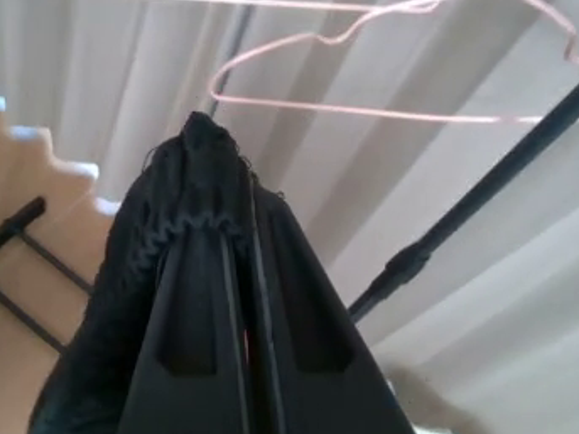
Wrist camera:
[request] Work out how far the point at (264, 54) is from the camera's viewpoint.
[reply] Its depth is about 40 inches.
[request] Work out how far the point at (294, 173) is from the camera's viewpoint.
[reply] Its depth is about 45 inches.
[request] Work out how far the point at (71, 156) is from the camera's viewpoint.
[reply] Its depth is about 58 inches.
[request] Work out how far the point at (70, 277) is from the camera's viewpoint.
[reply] Its depth is about 52 inches.
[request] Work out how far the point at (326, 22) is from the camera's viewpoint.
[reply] Its depth is about 37 inches.
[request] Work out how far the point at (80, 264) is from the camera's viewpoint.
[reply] Its depth is about 53 inches.
